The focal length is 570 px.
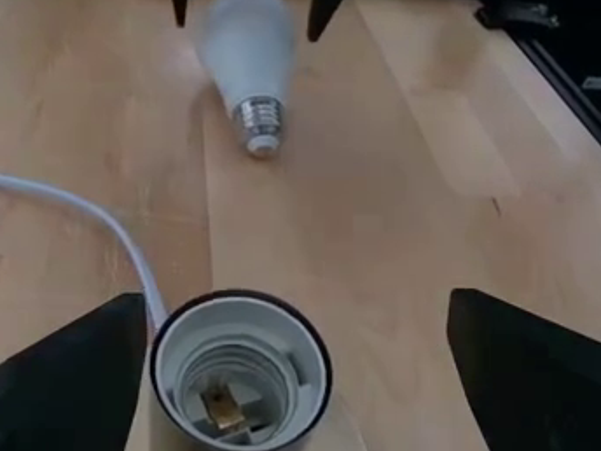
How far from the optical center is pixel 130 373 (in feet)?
0.30

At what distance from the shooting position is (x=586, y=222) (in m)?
0.31

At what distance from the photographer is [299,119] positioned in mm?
328

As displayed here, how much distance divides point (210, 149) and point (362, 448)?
6.52 inches

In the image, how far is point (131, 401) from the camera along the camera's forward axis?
0.09 metres

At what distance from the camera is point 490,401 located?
9.6cm

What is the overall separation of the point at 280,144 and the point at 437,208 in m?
0.09

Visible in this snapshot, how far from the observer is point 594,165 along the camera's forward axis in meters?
0.35

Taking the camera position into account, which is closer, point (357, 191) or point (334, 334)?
point (334, 334)

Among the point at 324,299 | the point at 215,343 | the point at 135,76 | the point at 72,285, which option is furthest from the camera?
the point at 135,76

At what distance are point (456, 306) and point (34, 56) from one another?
0.31 metres

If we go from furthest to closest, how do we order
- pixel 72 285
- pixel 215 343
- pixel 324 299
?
pixel 324 299
pixel 72 285
pixel 215 343

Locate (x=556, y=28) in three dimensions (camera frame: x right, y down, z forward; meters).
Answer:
(0.224, -0.174, 0.517)

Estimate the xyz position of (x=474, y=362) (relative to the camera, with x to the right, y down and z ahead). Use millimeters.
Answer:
(29, 23, 100)

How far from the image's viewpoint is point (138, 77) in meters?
0.33

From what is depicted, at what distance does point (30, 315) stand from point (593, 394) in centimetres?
19.3

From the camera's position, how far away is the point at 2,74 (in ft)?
1.00

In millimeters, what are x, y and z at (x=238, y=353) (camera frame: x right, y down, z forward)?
(-16, 32, 140)

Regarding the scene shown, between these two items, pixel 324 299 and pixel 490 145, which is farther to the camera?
pixel 490 145

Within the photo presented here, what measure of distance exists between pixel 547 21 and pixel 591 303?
0.957 feet

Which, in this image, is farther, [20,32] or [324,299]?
[20,32]

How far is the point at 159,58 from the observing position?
0.35 m

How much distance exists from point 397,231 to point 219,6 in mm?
161
